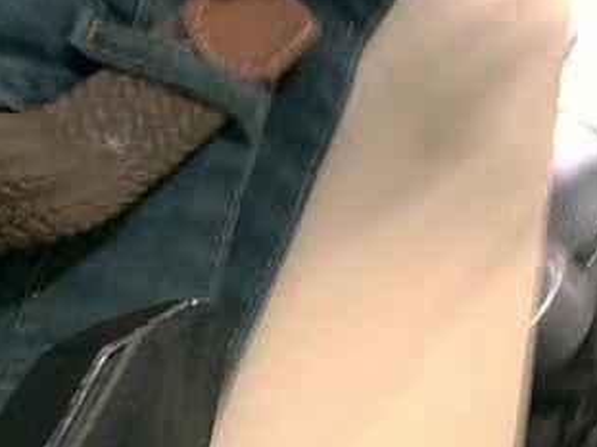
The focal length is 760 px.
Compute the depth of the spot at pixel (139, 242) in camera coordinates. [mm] 176 millimeters
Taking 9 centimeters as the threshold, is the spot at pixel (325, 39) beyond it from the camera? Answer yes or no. yes
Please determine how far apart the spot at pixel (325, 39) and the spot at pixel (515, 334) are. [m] 0.111 meters
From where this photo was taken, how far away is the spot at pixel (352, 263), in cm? 22.2 centimeters
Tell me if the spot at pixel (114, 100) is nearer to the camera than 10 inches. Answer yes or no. yes
